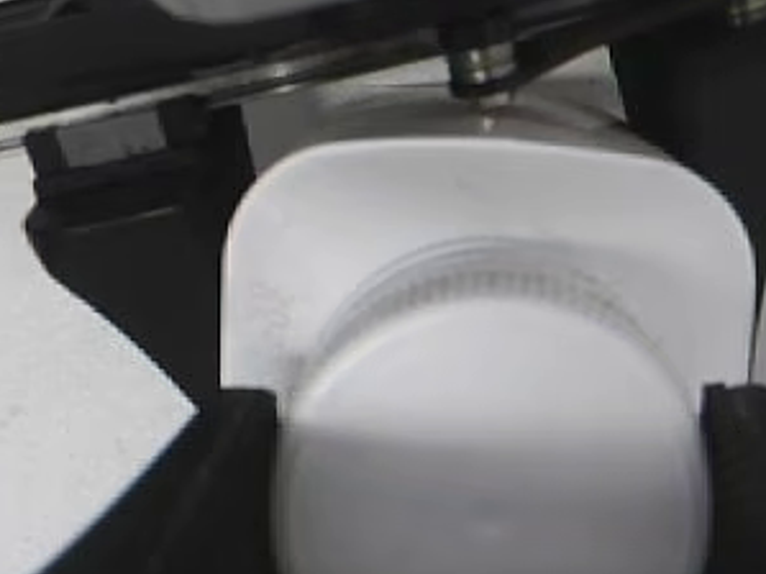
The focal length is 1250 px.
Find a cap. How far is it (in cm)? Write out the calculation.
Position in the image: (485, 524)
Edge pixels: (277, 481), (703, 481)
Size in pixels = 703 - 277 = 426 px
Physical size ≈ 3.5 cm
Depth = focal length * physical size / size in pixels = 1250 * 3.5 / 426 = 10.3 cm
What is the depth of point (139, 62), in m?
0.15
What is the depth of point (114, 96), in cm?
16.0
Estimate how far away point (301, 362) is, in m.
0.13
